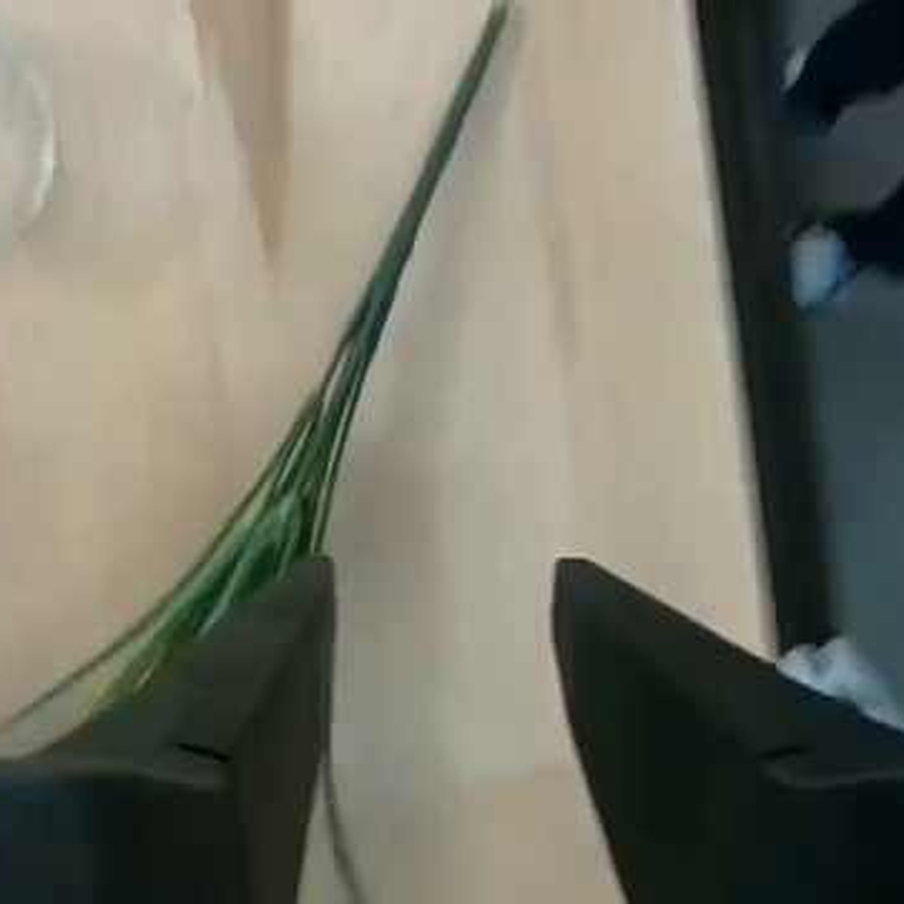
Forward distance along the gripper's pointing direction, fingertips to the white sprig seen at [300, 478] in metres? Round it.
To be level with the white sprig seen at [300, 478], the gripper must still advance 0.10 meters.
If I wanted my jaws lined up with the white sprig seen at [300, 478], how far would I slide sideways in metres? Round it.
The horizontal offset in the image from the tool tip to the white sprig seen at [300, 478] is 0.03 meters left.
